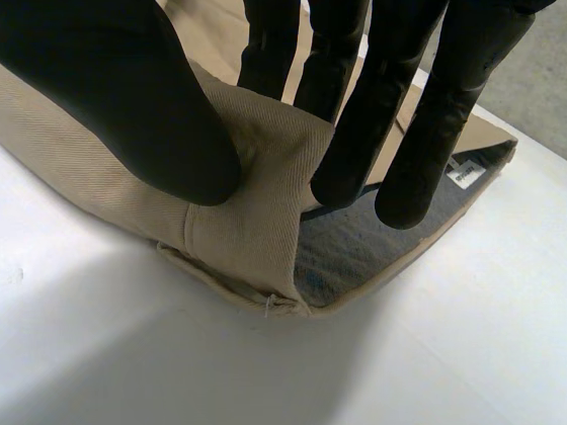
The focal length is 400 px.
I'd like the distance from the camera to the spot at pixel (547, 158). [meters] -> roughly 0.530 meters
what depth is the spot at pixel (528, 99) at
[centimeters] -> roughly 57.6 centimeters
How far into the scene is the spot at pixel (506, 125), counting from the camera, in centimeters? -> roughly 59.1 centimeters
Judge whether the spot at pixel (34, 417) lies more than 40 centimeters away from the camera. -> no
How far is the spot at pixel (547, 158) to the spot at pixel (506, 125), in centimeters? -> roughly 8.5 centimeters
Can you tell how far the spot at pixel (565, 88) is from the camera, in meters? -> roughly 0.548 meters
